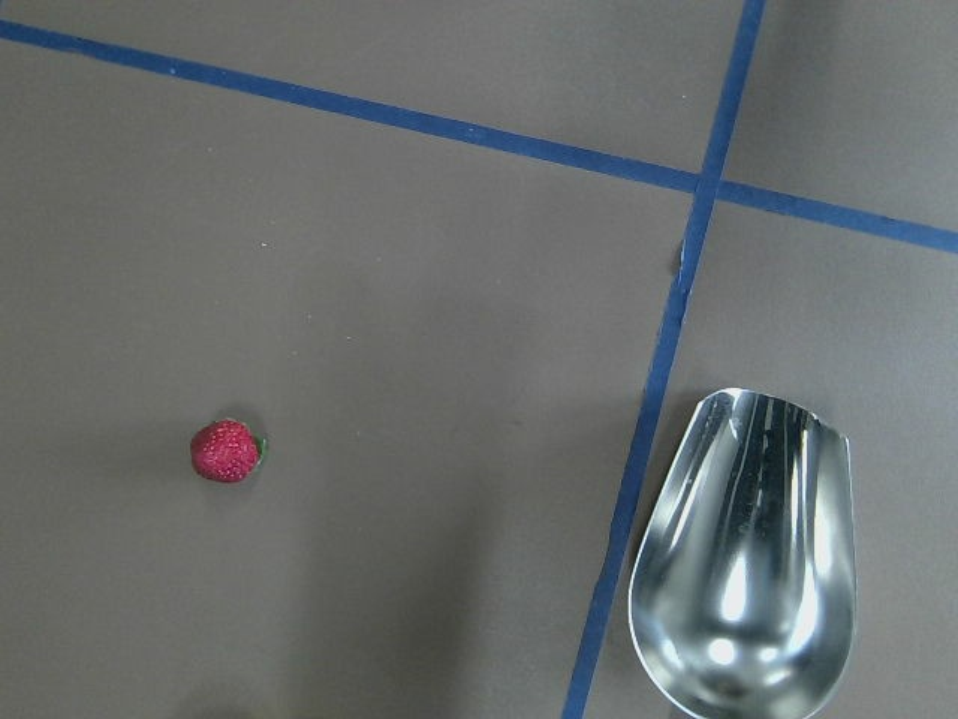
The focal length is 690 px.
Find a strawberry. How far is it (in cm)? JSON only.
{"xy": [228, 453], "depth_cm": 33.9}
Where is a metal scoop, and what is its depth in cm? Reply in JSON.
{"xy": [743, 575], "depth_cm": 32.3}
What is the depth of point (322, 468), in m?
0.359
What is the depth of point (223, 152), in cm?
36.8
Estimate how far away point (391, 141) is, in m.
0.361
